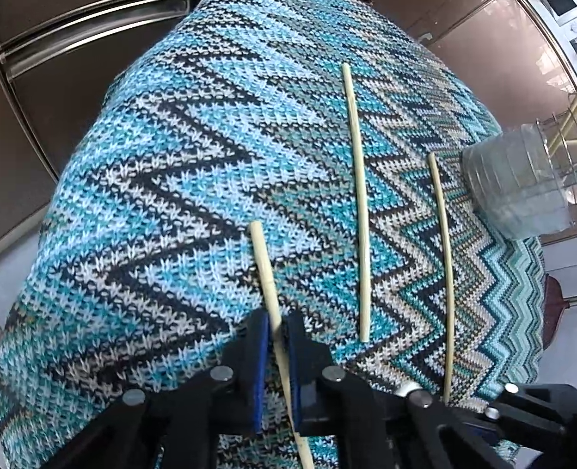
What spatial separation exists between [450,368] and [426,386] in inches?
1.02

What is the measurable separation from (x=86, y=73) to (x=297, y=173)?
0.860ft

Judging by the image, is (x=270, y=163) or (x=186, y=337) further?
(x=270, y=163)

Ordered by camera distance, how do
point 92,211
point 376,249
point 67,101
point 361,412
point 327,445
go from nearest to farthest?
1. point 361,412
2. point 92,211
3. point 327,445
4. point 376,249
5. point 67,101

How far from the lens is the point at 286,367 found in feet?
0.38

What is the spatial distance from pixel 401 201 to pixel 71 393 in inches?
8.28

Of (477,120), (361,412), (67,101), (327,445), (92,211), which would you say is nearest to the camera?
(361,412)

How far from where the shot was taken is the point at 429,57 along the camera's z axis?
278 millimetres

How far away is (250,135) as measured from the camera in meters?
0.14

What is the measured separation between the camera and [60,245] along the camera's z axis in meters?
0.09

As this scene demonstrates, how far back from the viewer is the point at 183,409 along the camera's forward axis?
6.0 cm

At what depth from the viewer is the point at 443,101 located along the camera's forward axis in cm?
26.0

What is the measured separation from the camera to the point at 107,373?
8.5 cm

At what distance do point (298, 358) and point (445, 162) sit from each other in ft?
0.72

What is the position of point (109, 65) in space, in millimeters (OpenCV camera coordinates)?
(-189, -184, 221)

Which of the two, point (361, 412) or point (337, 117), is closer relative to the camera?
point (361, 412)

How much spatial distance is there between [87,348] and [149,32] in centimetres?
29.5

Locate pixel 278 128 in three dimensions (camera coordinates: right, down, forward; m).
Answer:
(-0.005, -0.058, 0.147)

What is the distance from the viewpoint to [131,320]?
0.10 metres

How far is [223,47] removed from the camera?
0.14 metres

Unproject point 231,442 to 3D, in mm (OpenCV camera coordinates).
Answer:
(-24, 91, 99)

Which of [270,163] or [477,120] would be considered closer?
[270,163]

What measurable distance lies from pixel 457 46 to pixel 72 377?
1.19 meters
